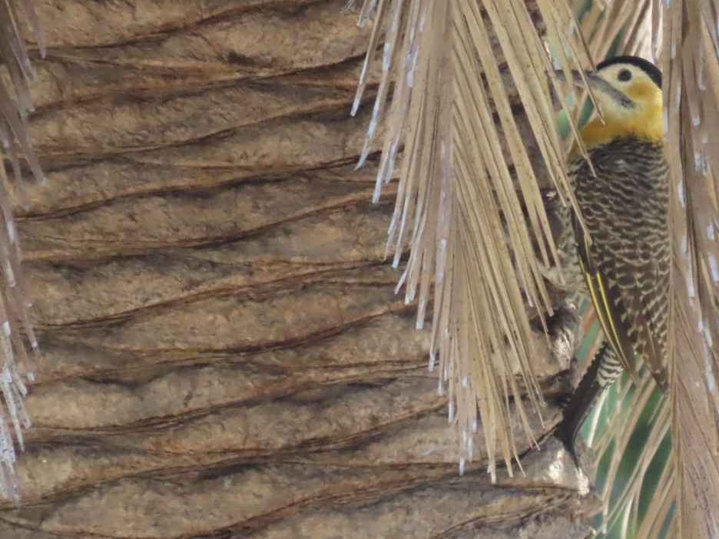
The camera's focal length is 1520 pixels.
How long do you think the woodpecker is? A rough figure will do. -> 10 inches
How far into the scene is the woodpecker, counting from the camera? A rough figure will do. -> 39 inches
